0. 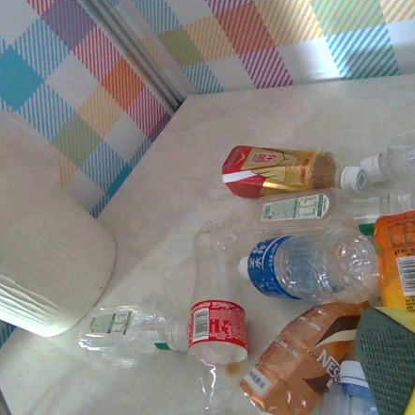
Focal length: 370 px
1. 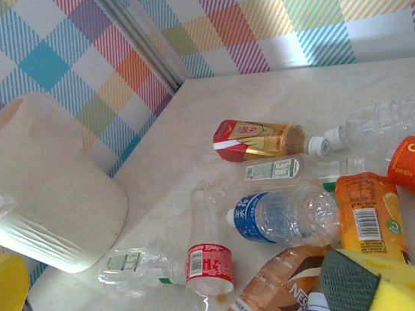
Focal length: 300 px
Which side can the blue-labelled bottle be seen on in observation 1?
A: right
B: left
A
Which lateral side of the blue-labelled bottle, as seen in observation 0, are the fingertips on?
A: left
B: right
A
